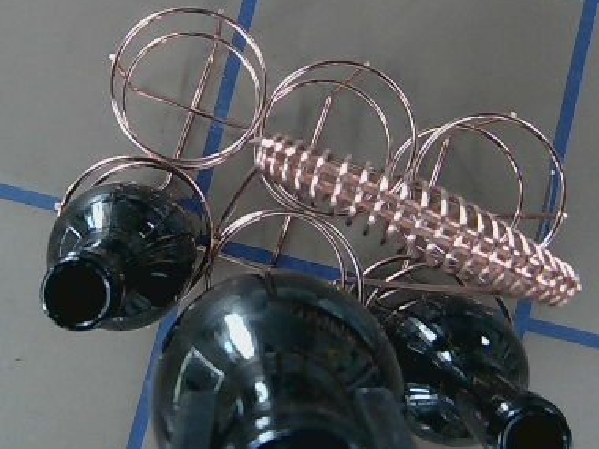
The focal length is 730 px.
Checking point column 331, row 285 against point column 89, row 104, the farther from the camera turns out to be point column 89, row 104.
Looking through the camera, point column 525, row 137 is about 529 mm away.
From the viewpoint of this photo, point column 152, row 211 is 344 mm away.
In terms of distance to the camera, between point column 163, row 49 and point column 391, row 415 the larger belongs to point column 163, row 49.
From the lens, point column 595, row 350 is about 538 mm away.
